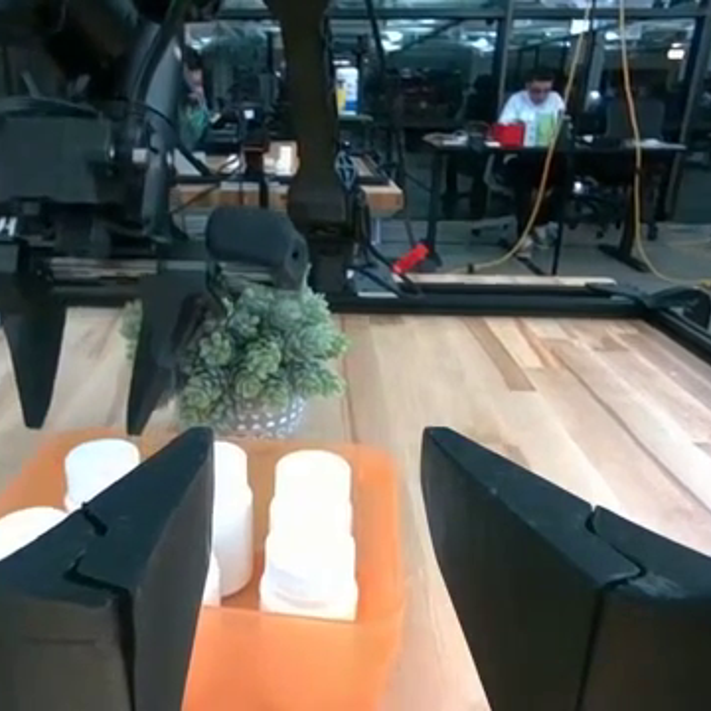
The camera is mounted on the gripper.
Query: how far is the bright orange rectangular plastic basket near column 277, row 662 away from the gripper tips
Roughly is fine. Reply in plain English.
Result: I'd put it at 156 mm.
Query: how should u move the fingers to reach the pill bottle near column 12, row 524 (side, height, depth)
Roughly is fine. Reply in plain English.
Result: Roughly 115 mm to the left, 99 mm down and 123 mm forward.
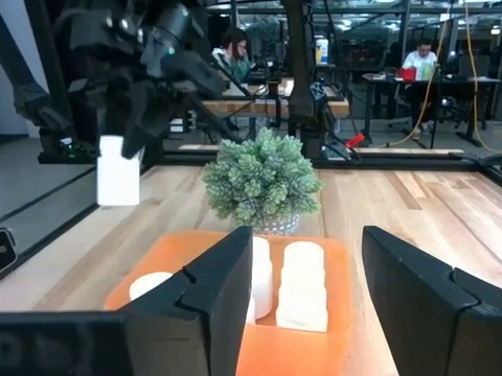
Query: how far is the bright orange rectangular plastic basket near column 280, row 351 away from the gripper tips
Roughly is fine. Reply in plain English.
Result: I'd put it at 157 mm.
